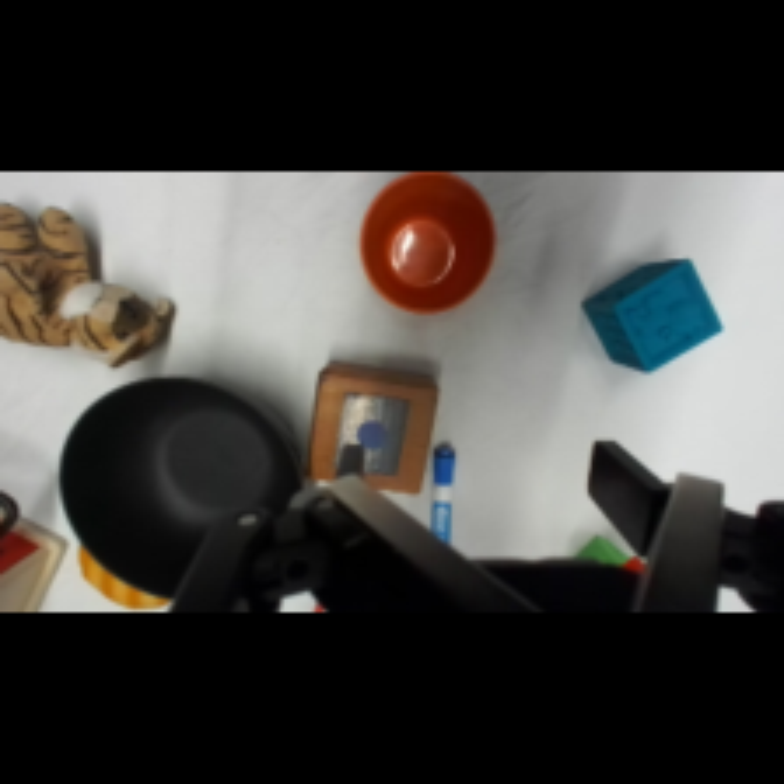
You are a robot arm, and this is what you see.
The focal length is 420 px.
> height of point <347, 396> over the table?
about 4 centimetres
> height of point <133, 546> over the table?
about 4 centimetres
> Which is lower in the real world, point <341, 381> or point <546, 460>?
point <546, 460>
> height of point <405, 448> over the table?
about 4 centimetres
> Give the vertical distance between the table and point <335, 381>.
about 4 centimetres
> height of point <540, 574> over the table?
about 26 centimetres
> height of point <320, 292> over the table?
about 0 centimetres
